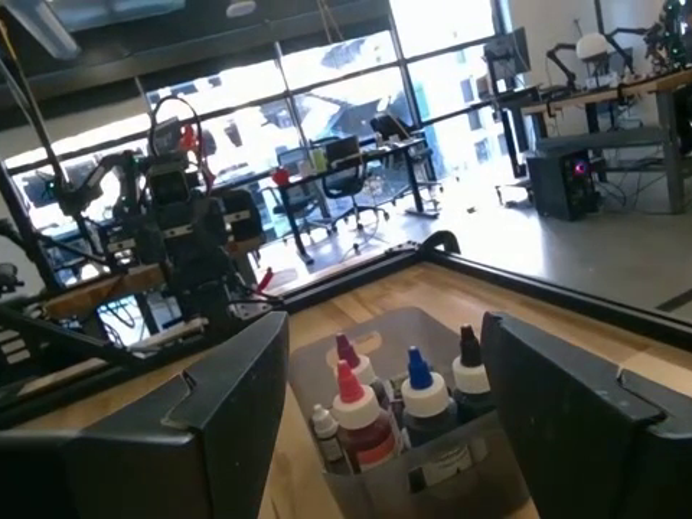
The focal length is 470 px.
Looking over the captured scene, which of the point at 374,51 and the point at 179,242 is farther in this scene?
the point at 374,51

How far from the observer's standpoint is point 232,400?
0.230ft

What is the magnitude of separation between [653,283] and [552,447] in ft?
7.806

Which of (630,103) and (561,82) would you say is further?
(561,82)

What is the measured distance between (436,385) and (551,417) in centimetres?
21.2

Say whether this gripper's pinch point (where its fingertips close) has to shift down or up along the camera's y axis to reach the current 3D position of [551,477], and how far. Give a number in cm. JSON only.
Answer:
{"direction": "down", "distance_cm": 1.8}

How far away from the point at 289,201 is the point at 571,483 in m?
3.780

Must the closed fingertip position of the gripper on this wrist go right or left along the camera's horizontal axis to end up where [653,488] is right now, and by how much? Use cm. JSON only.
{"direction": "right", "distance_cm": 2.5}

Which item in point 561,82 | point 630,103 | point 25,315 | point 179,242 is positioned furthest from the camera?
point 561,82

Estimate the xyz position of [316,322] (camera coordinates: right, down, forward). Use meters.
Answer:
(-0.044, 0.092, 0.695)

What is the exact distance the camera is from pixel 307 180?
3.723 m

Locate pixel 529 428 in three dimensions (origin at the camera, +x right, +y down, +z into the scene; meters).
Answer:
(0.033, 0.031, 0.084)

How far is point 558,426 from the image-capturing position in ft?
0.244

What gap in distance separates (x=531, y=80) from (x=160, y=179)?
3.481 meters

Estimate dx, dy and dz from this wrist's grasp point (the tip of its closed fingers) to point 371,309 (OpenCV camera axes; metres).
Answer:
(0.025, 0.054, 0.575)

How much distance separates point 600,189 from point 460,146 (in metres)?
1.408

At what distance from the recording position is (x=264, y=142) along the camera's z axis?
13.229ft

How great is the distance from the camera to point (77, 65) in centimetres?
358.9

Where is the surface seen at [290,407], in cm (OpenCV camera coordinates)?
(-5.8, 15.5, 49.3)

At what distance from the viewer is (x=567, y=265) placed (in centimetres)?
247.5

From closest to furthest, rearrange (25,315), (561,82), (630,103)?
(25,315) → (630,103) → (561,82)

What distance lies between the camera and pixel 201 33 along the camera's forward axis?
3785 millimetres

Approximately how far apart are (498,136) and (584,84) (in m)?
1.137

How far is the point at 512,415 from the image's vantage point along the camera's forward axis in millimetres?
90

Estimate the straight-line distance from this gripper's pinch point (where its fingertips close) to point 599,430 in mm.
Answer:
51

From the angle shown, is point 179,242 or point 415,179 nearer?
point 179,242

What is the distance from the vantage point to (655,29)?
2.841 meters
